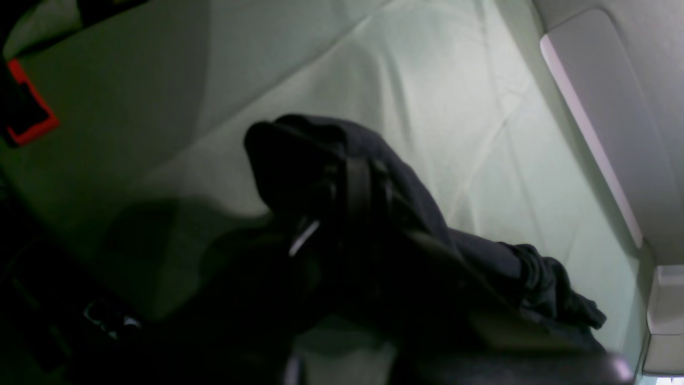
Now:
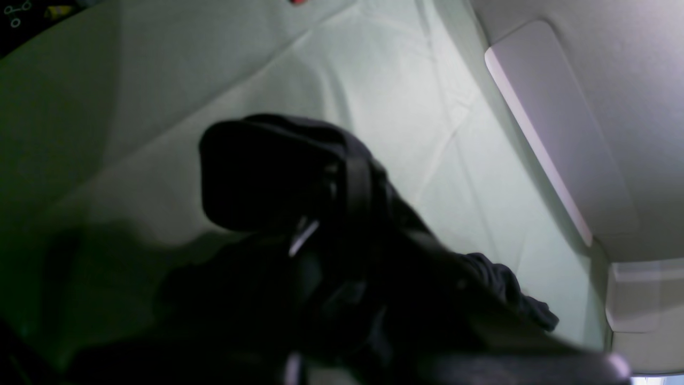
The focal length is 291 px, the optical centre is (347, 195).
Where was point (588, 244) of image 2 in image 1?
[638, 245]
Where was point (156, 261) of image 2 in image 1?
[236, 226]
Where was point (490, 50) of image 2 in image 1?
[546, 37]
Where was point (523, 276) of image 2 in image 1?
[572, 272]
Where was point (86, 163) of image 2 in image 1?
[181, 135]
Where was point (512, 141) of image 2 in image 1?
[564, 133]
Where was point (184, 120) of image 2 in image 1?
[260, 99]
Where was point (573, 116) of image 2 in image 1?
[632, 108]
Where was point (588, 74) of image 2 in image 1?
[653, 62]
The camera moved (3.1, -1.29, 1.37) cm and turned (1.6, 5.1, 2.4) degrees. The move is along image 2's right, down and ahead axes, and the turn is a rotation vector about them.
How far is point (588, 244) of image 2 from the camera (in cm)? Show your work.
Same point in image 1: (638, 245)
Lens distortion: small
Corrected for the turn = (638, 245) rotated by (-1.6, -5.1, -2.4) degrees = (593, 238)
Parallax in y = 238 - 244 = -6 px, too small to triangulate
Depth by eye: about 70.7 cm
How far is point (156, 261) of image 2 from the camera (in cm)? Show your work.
Same point in image 1: (236, 226)
Lens distortion: small
Corrected for the turn = (236, 226) rotated by (-1.6, -5.1, -2.4) degrees = (206, 241)
Parallax in x = 206 - 156 = 50 px
Pixels from centre = 206 - 347 = -141 px
Depth = (focal length * move right - pixels from centre * move ahead) / parallax = (291 * 3.1 - (-141) * 1.37) / 50 = (902.1 - (-193.17)) / 50 = 1095.27 / 50 = 21.9 cm
